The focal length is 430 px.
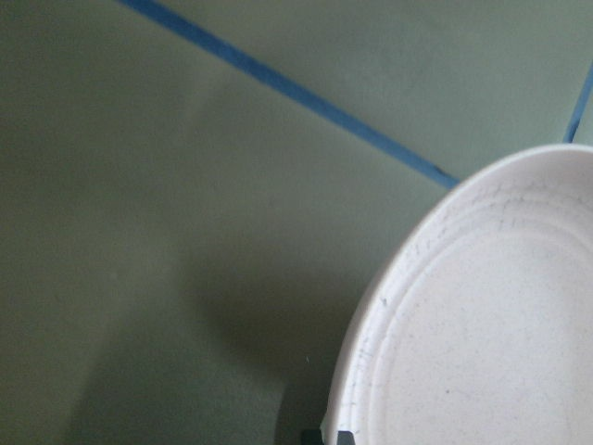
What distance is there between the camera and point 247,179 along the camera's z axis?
0.807 ft

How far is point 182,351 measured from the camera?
0.240m

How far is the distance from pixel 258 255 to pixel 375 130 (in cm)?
10.9

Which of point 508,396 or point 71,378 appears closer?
point 508,396

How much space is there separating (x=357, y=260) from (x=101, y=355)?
156 mm

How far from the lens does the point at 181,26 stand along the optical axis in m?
0.226

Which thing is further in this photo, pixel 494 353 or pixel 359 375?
pixel 494 353

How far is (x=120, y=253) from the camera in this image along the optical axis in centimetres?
22.5

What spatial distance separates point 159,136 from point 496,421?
215mm

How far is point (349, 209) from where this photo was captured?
0.888ft

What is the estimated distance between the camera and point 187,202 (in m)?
0.235

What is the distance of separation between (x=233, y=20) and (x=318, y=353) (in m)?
0.201

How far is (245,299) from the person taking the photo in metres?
0.251

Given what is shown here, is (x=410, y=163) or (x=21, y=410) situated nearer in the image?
(x=21, y=410)

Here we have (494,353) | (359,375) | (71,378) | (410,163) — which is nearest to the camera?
(359,375)

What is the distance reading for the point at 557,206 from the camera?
0.673 feet

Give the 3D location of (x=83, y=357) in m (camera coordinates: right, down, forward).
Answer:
(-0.110, 0.068, 0.222)

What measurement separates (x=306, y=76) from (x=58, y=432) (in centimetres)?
23.5

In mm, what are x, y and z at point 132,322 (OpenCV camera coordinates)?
(-88, 52, 229)

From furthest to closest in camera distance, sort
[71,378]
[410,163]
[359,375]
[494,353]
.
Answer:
[410,163], [71,378], [494,353], [359,375]

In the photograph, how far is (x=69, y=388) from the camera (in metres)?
0.220

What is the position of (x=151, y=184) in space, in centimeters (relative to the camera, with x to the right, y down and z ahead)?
(-7.7, -2.2, 22.7)

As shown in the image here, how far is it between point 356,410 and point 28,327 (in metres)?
0.163
